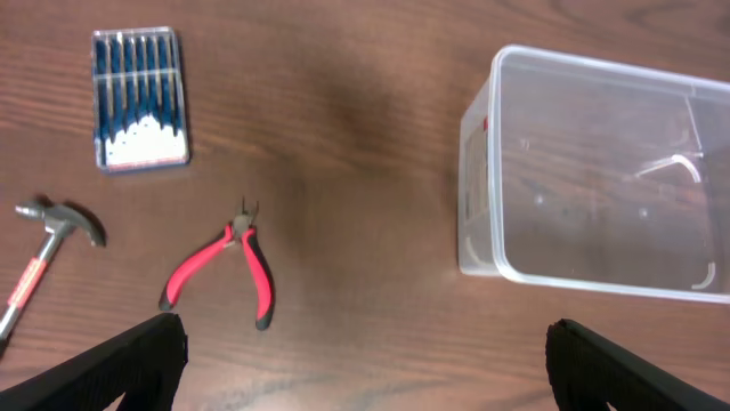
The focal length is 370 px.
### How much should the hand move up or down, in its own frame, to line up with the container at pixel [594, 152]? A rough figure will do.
down 2 inches

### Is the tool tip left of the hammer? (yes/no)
no

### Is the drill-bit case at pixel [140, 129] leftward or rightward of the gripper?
left

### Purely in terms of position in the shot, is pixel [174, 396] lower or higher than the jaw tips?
lower

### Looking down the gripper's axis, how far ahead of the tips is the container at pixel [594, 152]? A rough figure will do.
12 inches

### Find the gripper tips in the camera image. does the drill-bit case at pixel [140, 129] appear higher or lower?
higher

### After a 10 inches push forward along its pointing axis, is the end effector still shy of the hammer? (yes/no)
no

